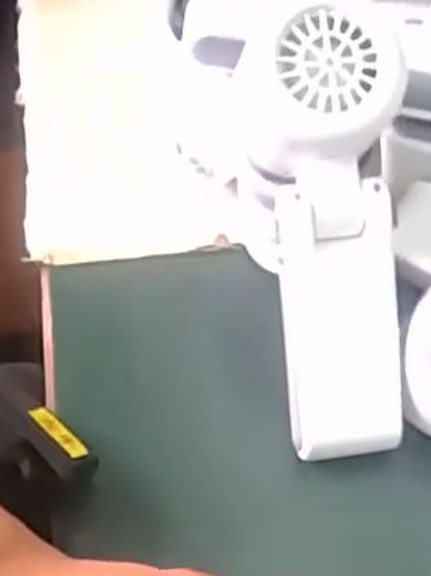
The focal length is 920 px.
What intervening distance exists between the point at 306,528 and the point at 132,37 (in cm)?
26.8

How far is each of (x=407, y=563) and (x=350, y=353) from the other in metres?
0.082

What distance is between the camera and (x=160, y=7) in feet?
1.561

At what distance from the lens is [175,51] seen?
46.9cm

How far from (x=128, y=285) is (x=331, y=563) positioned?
0.154m

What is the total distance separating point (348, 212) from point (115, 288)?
0.405 feet

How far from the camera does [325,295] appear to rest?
347 millimetres

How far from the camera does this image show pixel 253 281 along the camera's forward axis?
0.414m

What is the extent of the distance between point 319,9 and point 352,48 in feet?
0.058

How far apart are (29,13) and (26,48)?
2.2 cm

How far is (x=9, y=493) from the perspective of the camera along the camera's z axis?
31.9 cm

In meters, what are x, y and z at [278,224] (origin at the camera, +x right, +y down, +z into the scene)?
(0.023, -0.023, 0.345)

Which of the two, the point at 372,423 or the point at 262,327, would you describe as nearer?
the point at 372,423

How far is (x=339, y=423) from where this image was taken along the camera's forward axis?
348 mm

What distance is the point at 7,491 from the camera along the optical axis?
1.044 ft

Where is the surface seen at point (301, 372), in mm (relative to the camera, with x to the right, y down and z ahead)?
(33, 32, 352)

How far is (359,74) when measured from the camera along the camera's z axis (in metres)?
0.330

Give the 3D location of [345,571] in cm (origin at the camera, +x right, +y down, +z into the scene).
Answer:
(4.9, 10.7, 34.0)

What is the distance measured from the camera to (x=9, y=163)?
84.7 centimetres
